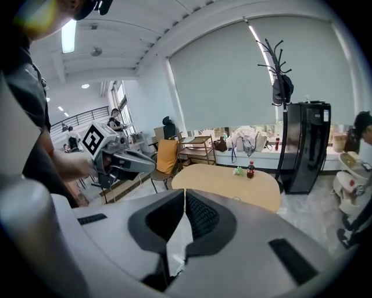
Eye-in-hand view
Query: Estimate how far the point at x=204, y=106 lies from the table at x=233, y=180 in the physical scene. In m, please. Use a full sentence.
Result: The point at x=204, y=106 lies at a distance from the table at x=233, y=180 of about 1.402 metres.
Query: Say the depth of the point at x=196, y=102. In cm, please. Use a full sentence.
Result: Seen from the camera, the point at x=196, y=102 lies at a depth of 165.3 centimetres.
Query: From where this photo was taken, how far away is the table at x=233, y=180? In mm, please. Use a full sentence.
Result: From the viewpoint of this photo, the table at x=233, y=180 is 715 millimetres away.
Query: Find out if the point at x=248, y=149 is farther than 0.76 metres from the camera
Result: yes
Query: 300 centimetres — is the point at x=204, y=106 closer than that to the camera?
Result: yes
